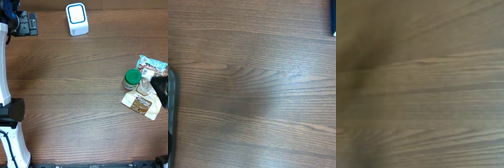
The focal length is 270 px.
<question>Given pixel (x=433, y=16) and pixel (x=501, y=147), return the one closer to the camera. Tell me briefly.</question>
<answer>Pixel (x=501, y=147) is the nearer one.</answer>
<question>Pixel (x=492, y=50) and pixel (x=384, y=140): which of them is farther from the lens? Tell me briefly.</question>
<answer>Probably pixel (x=384, y=140).</answer>
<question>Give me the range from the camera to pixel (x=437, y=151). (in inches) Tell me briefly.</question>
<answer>It's about 23 inches away.</answer>
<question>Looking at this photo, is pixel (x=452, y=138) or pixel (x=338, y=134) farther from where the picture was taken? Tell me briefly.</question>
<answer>Pixel (x=338, y=134).</answer>
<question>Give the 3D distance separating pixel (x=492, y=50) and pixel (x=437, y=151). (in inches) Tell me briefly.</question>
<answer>Roughly 9 inches in a straight line.</answer>
